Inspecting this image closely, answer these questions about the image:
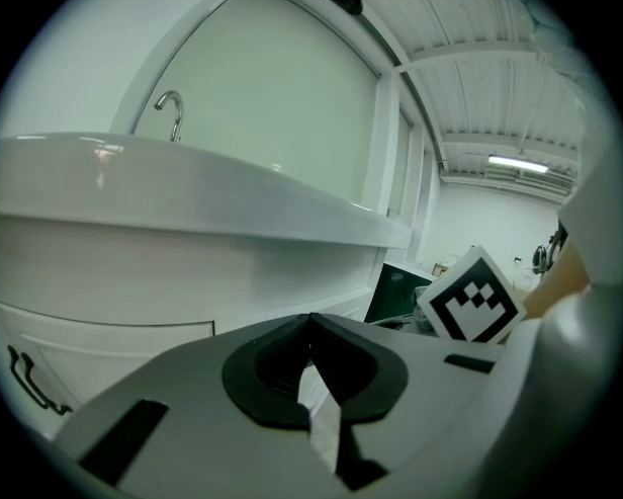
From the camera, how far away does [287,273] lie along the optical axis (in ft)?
0.553

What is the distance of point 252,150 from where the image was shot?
598 mm

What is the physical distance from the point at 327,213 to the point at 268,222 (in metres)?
0.056

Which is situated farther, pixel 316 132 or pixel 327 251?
pixel 316 132

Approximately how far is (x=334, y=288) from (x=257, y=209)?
18.4 cm

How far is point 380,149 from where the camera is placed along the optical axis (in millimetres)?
1097

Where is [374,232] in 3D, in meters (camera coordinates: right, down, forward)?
(0.085, -0.023, 0.197)

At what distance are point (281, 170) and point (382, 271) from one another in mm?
663

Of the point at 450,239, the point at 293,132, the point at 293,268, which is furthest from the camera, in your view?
the point at 450,239

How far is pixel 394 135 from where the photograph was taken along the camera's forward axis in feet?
3.609

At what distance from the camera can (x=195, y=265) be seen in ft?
0.343

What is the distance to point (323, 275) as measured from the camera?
20.9 centimetres

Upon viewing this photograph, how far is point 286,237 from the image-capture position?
11.3cm

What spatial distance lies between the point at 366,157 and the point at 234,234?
140.4cm

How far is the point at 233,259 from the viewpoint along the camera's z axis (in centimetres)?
12.4

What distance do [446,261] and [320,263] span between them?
3.861 meters

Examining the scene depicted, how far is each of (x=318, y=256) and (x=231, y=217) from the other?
12.5cm

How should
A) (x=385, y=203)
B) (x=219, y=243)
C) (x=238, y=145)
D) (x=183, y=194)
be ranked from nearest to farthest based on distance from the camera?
(x=183, y=194)
(x=219, y=243)
(x=238, y=145)
(x=385, y=203)

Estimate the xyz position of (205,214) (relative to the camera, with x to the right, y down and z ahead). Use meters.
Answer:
(-0.059, -0.020, 0.074)

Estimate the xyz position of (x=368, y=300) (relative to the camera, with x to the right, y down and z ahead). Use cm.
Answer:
(12.6, 11.2, 31.8)

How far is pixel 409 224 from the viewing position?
5.728 feet

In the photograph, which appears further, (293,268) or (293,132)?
(293,132)

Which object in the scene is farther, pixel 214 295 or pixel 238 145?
pixel 238 145
